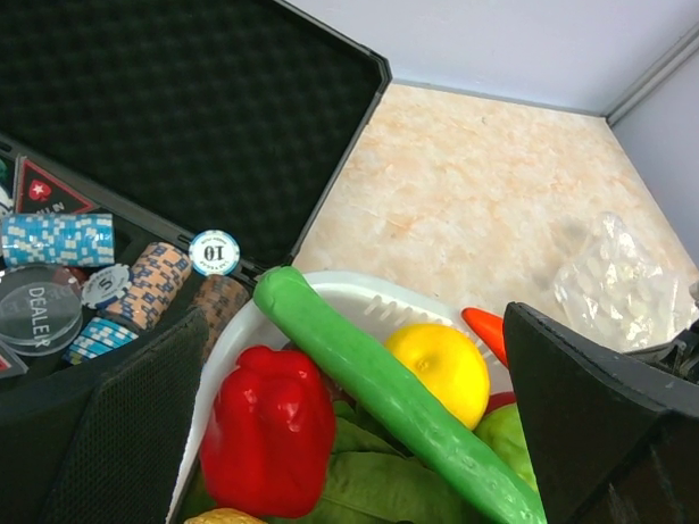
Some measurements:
- left or right to line up w/ the red pepper at pixel 271,427?
= left
- Relative distance to fingertips: is the yellow lemon at pixel 439,354 or the white basket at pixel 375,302 closer?
= yellow lemon
